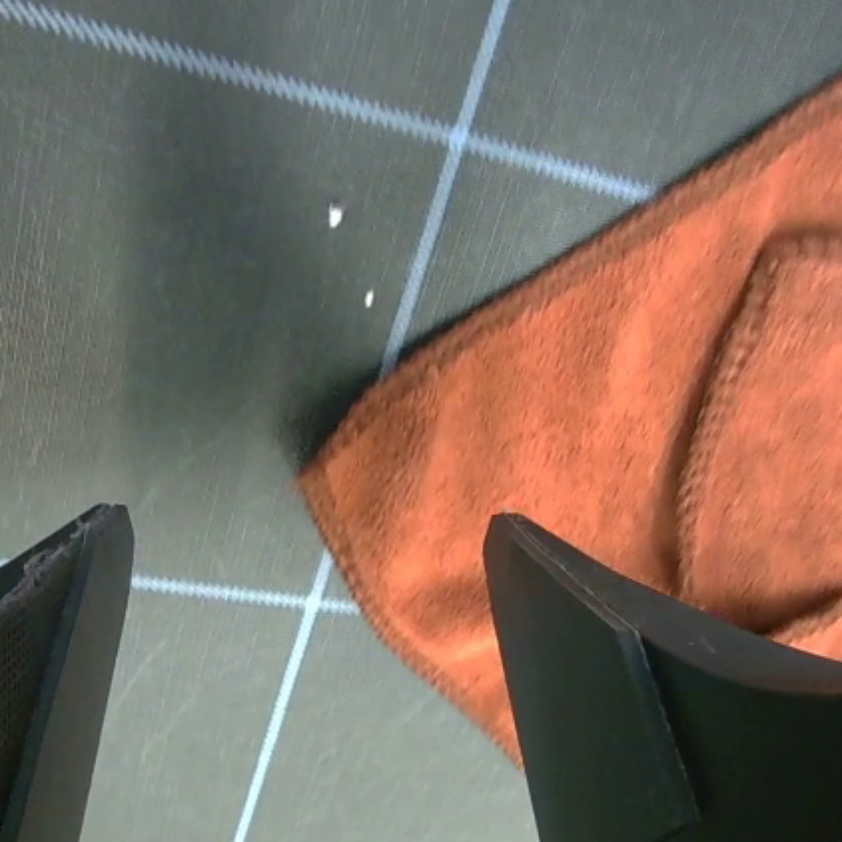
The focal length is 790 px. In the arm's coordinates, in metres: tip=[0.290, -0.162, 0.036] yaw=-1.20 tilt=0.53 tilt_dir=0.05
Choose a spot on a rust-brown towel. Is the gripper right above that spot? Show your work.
Rust-brown towel: at (715, 396)
Going straight down, the gripper lands at: (287, 480)
Error right in the image ≈ 0.096 m
Error up in the image ≈ 0.017 m
Image right, in the arm's axes = (cos(yaw), sin(yaw)) = (cos(-1.20), sin(-1.20)) = (0.362, -0.932)
Image up, in the arm's axes = (-sin(yaw), cos(yaw)) = (0.932, 0.362)
Move = error right * image right + error up * image up = 0.096 * (0.362, -0.932) + 0.017 * (0.932, 0.362) = (0.051, -0.083) m
New position = tip + move = (0.290, -0.162) + (0.051, -0.083) = (0.341, -0.245) m
Distance to move = sqrt(0.051^2 + (-0.083)^2) = 0.097 m
Lined up (within 0.02 m)? 0.097 >= 0.02, so no
